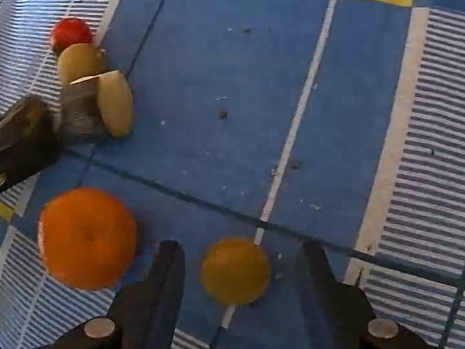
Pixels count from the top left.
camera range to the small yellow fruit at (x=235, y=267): 12.9cm.
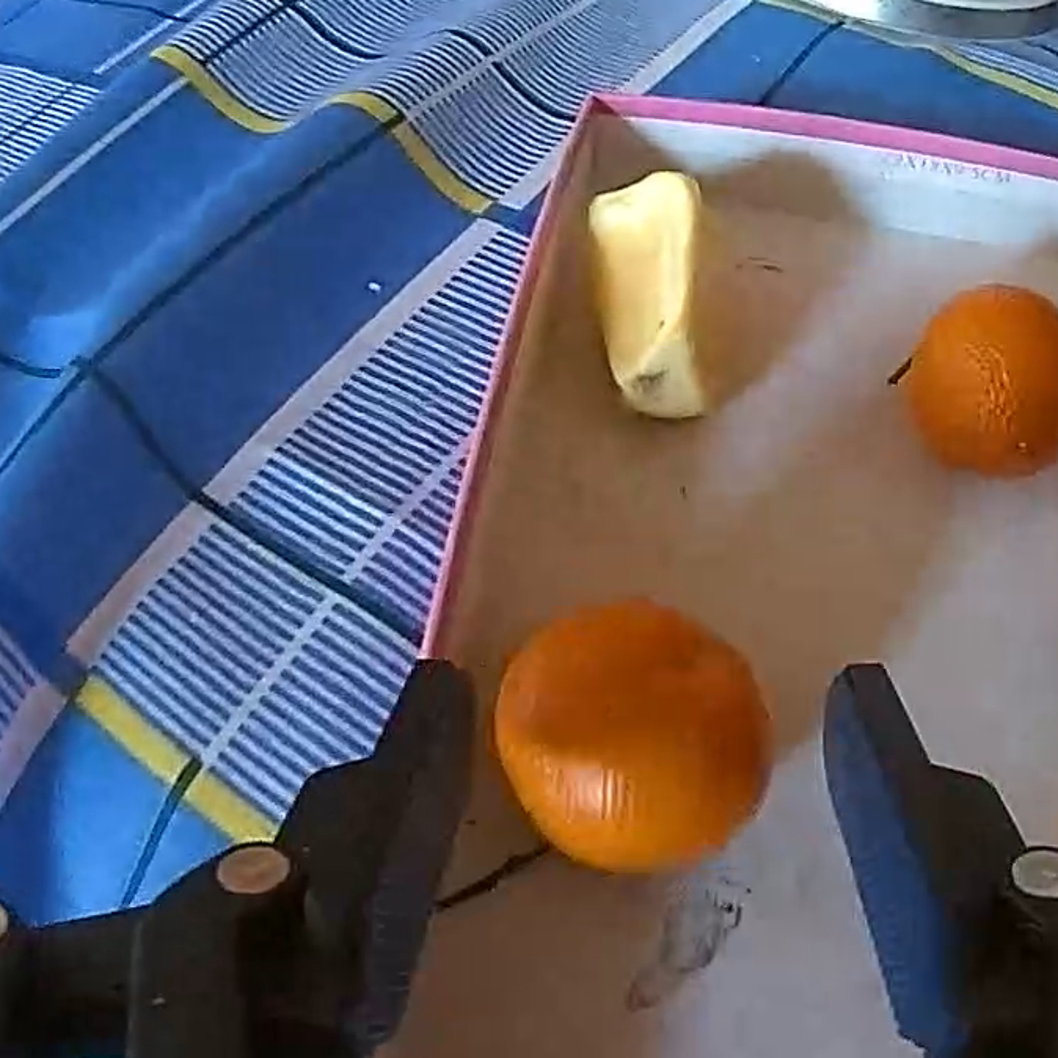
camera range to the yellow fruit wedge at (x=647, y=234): 19.2cm.
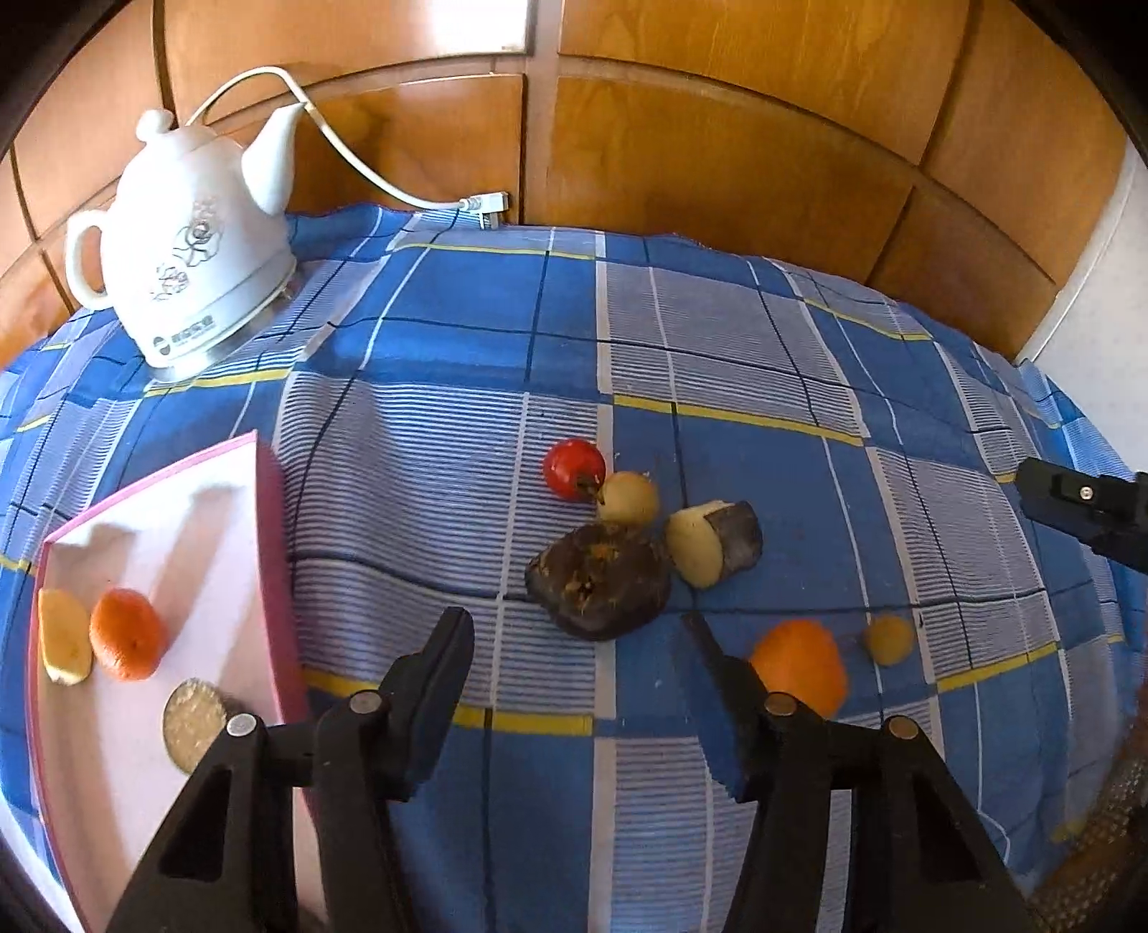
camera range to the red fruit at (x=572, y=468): 17.7cm.
